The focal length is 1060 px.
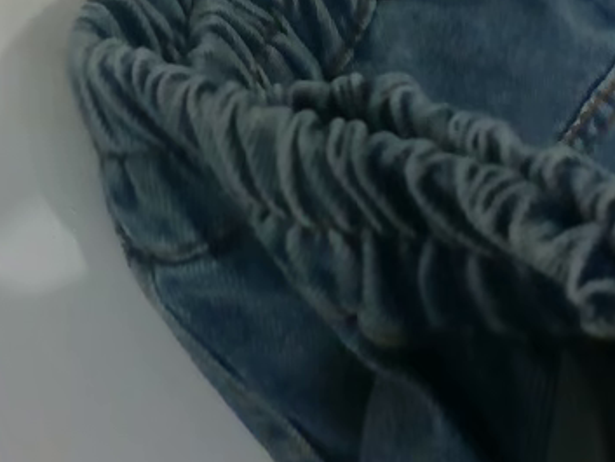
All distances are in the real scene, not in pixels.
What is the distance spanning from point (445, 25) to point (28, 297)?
0.124 metres

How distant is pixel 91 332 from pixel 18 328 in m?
0.016

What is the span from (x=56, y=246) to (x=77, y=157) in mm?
22

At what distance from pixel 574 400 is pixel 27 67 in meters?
0.163

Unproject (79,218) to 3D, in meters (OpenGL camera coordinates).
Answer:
(-0.052, 0.003, -0.241)

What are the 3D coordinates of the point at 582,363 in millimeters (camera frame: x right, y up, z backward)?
(31, -15, -122)

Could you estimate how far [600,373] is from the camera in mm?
118

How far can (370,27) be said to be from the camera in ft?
0.866

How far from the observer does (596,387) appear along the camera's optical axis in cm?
11.5

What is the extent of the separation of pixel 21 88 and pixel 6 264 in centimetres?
4.1

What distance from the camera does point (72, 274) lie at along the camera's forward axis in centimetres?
23.8

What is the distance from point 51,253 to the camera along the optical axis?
0.778 feet

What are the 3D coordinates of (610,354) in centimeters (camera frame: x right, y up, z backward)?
(3.3, -1.4, -12.1)

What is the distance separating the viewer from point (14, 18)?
9.57 inches

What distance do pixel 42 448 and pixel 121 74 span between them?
0.269 ft

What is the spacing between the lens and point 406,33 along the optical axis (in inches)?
10.56

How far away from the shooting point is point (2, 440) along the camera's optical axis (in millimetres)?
226

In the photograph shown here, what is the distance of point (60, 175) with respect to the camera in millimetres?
241
